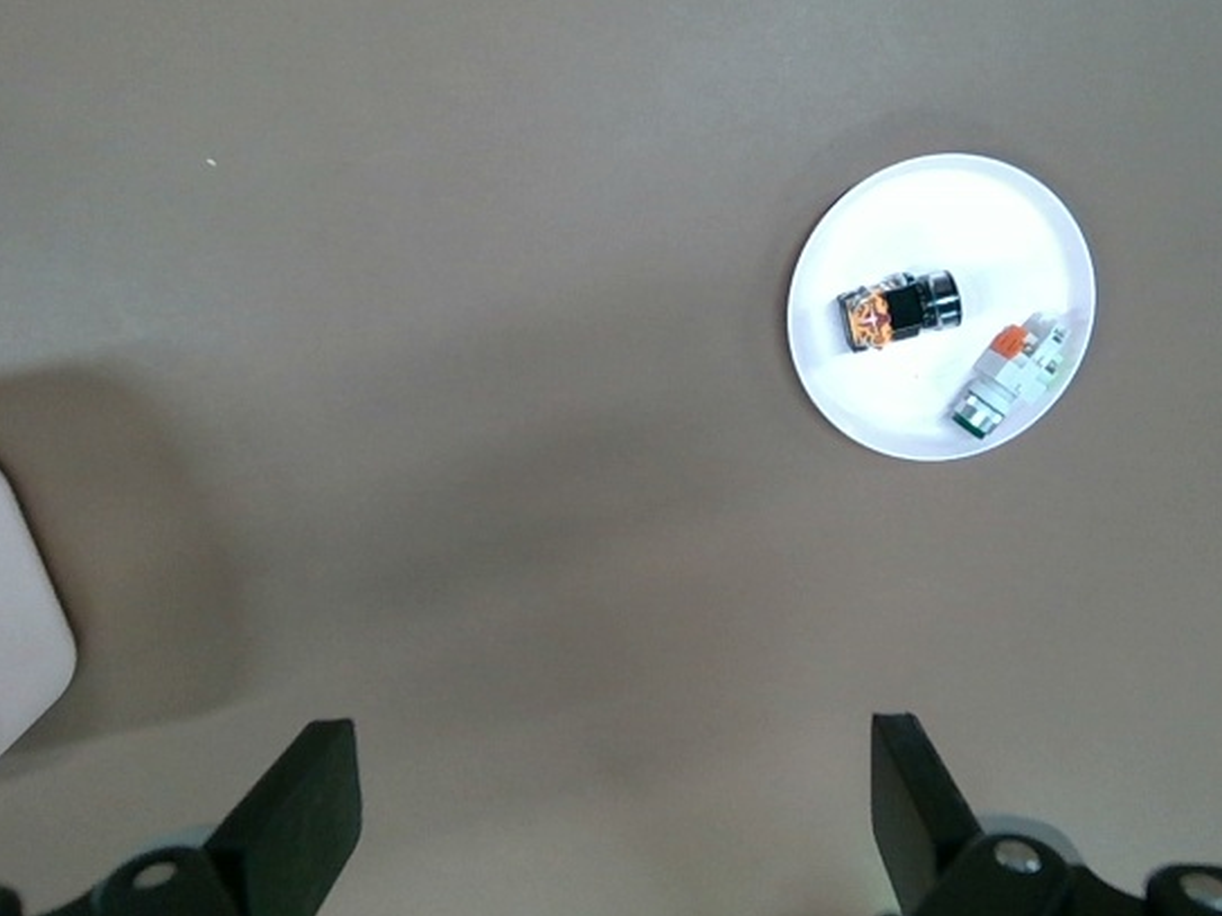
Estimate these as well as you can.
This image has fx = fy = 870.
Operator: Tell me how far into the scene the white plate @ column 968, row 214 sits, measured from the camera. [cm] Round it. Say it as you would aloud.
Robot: fifty-two centimetres
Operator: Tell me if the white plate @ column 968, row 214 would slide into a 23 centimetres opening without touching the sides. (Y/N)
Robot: Y
